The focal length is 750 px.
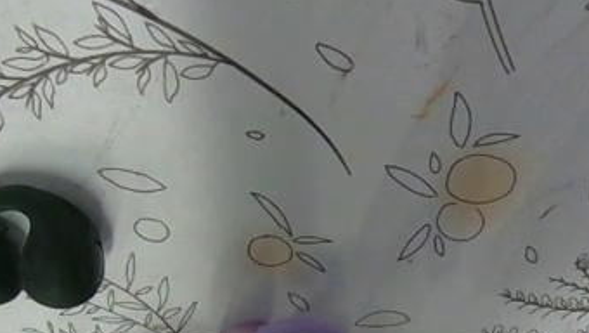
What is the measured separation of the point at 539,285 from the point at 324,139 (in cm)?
5.6

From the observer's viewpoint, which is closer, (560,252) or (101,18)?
(101,18)

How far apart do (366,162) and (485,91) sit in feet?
0.08

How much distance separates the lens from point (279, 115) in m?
0.13

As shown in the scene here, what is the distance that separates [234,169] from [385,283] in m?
0.04

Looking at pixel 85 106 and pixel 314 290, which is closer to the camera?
pixel 85 106

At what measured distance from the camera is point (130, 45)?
124 millimetres

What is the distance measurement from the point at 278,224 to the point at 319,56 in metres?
0.04

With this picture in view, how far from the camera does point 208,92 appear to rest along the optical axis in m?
0.13

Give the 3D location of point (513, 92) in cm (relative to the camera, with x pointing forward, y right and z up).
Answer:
(12.6, 3.7, 1.2)

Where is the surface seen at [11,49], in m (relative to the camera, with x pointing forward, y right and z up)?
(0.125, -0.043, 0.018)

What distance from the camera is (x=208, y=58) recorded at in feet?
0.41

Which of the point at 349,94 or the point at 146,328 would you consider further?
the point at 146,328

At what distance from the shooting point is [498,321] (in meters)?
0.15

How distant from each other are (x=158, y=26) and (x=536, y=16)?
59mm

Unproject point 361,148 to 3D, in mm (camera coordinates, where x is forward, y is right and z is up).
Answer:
(133, 12, 3)

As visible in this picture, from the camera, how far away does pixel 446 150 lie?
13.2 cm

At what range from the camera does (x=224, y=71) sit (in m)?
0.13

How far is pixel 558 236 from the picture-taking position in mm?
142

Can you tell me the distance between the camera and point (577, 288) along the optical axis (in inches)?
5.85

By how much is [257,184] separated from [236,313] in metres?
0.03
